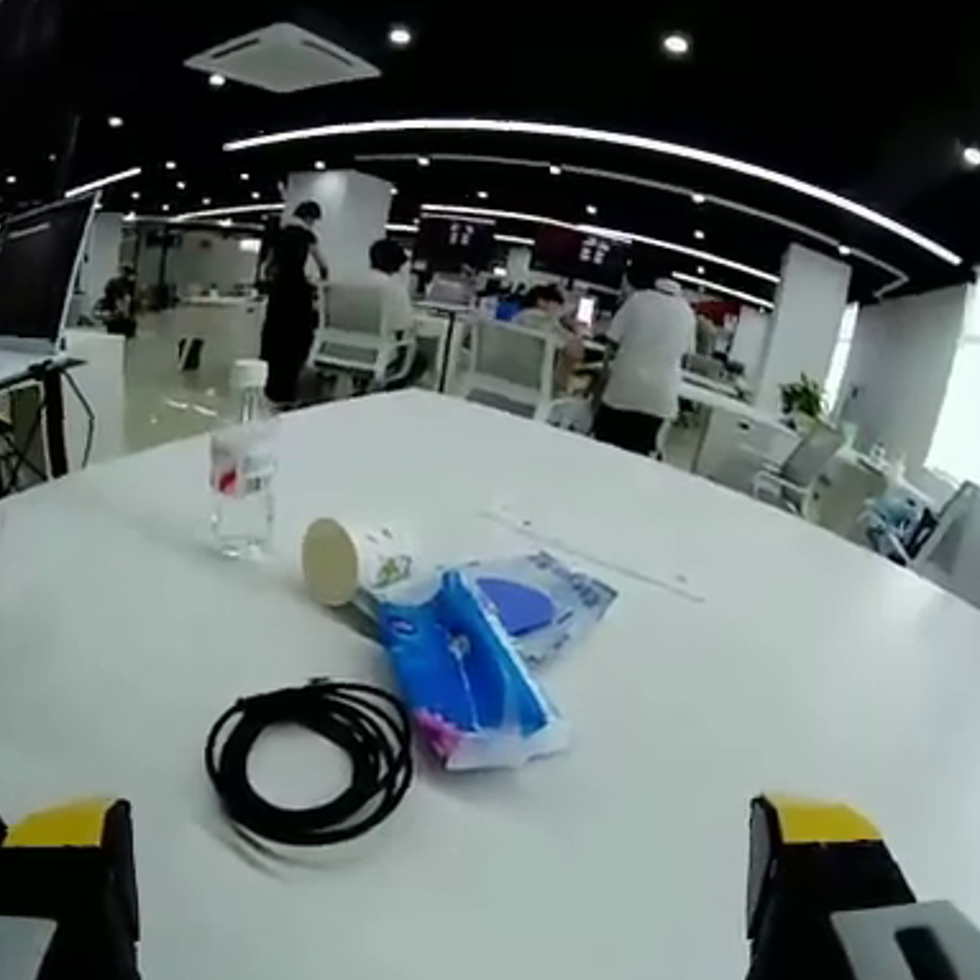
To spot the bottle located at (241, 443) near the end of an edge-to-edge sweep of the photo, should the sweep begin at the right or left edge?
Answer: right
If you guide a person facing the camera toward the bottle located at (241, 443) by clock directions, with 12 straight ahead, is it closer to 3 o'clock or 9 o'clock?
Answer: 3 o'clock
